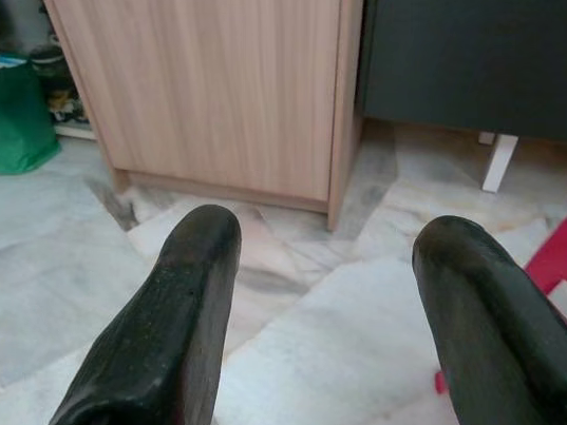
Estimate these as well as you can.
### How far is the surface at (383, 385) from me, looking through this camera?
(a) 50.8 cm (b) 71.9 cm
(b)

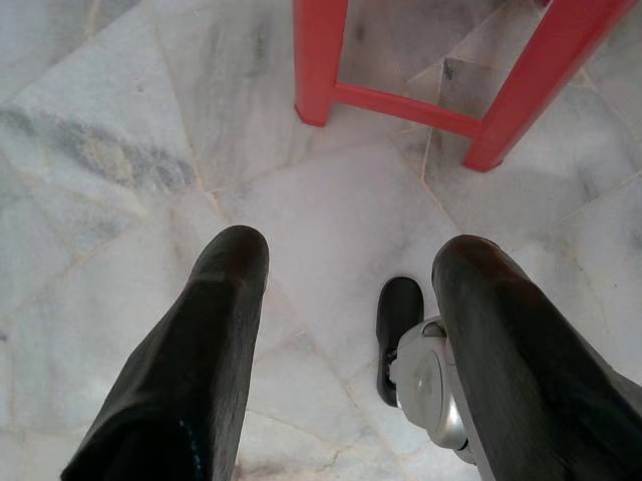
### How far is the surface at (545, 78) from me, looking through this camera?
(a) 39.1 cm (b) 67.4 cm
(a)

